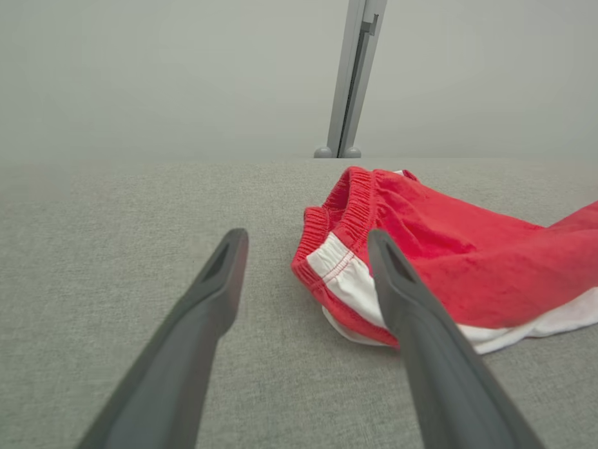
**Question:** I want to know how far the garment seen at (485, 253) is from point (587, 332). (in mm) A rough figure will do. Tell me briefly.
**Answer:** Roughly 117 mm in a straight line.

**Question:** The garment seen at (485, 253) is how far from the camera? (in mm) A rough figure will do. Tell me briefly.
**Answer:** 185 mm, roughly.

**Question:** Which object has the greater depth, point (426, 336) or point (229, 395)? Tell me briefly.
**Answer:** Point (229, 395), it's more distant.

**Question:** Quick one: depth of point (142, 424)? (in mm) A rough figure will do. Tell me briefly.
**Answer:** Depth: 55 mm.

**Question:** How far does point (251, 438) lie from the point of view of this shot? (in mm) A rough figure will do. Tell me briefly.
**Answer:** 158 mm from the camera.

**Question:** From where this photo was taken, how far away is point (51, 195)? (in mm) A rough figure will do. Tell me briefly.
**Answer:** 306 mm from the camera.

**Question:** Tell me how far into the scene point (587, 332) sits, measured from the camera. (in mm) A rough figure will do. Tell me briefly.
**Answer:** Maybe 212 mm.

